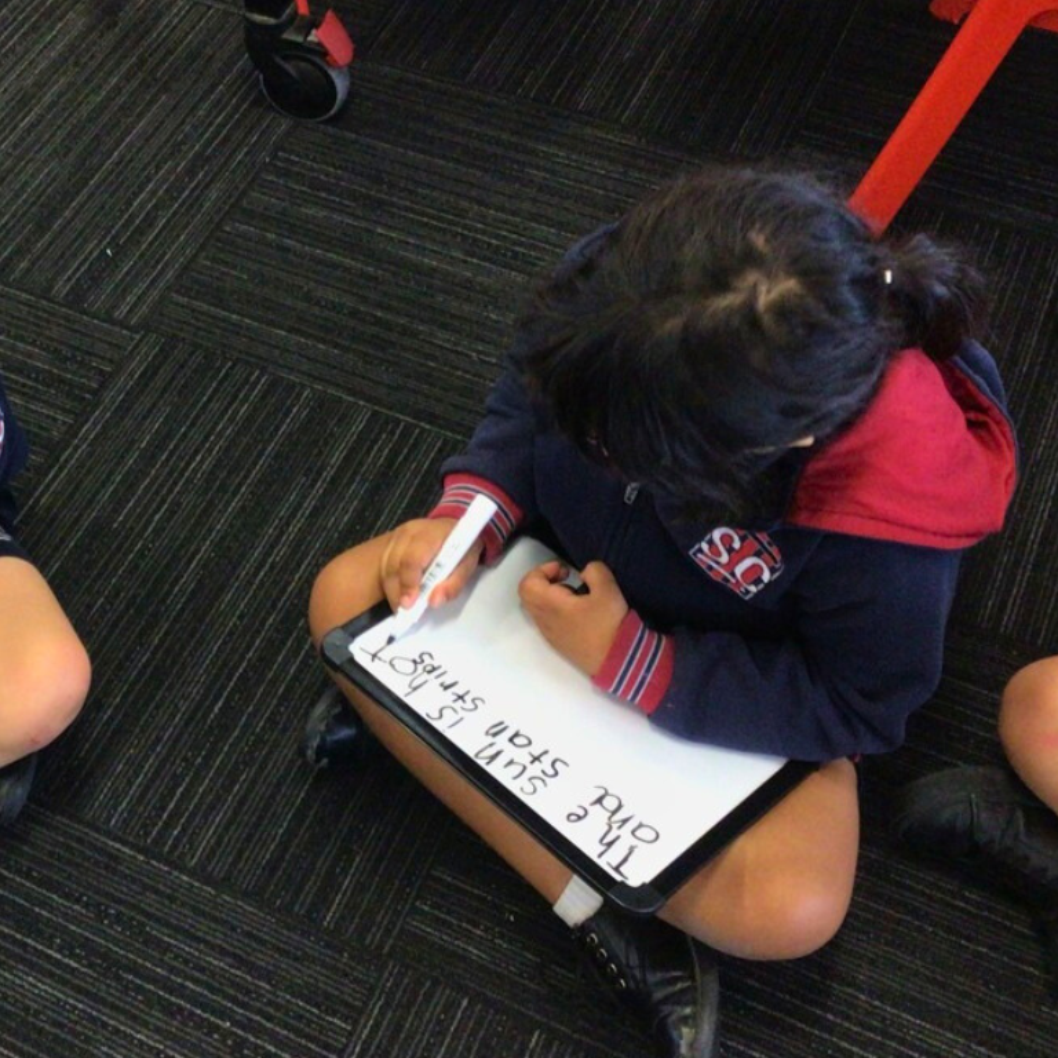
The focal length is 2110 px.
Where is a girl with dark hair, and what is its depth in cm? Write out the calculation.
Position in the image: (723, 532)
Edge pixels: (656, 1043), (784, 178)
Size in pixels = √((784 - 656)² + (1043 - 178)²) = 874 px
Real size ≈ 62.2 cm
Depth = focal length · real size / size in pixels = 2110 · 62.2 / 874 = 150.2 cm
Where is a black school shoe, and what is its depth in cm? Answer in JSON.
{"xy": [1003, 841], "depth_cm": 170.3}
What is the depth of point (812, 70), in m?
2.260
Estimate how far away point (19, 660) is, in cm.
175.1
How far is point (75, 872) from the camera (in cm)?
181.7
